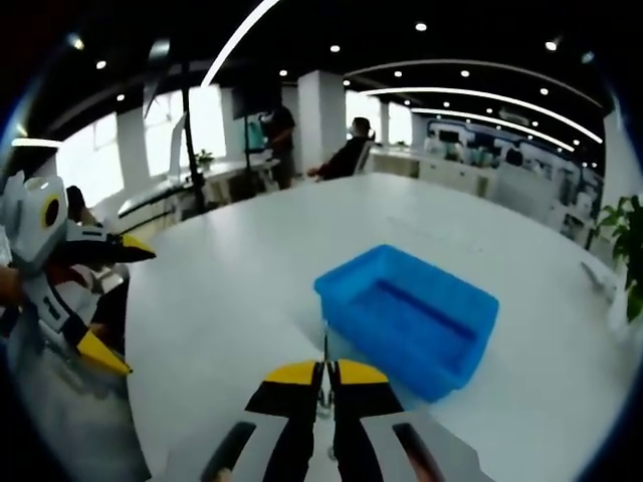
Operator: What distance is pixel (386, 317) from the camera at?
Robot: 0.23 metres
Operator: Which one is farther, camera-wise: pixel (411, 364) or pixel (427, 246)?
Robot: pixel (427, 246)
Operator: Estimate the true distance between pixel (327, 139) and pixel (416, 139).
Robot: 3.21 metres
